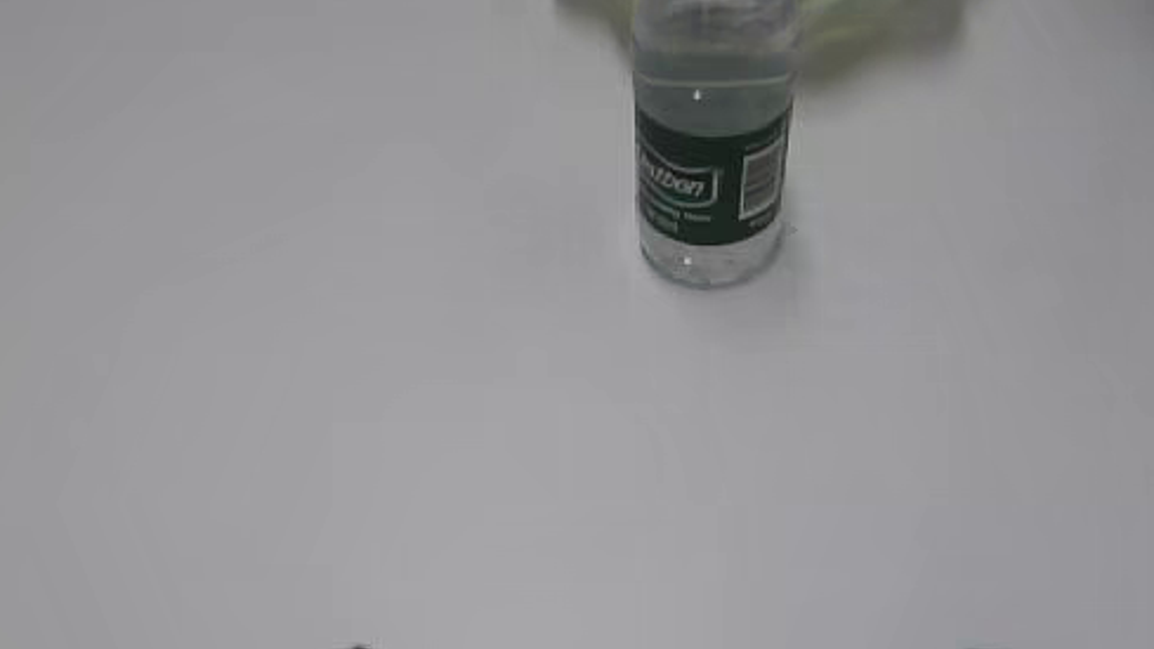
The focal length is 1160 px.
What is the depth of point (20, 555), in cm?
39.4
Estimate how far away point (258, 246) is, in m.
0.48
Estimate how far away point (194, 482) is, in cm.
41.1
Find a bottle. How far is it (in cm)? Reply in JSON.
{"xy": [716, 5], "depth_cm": 37.8}
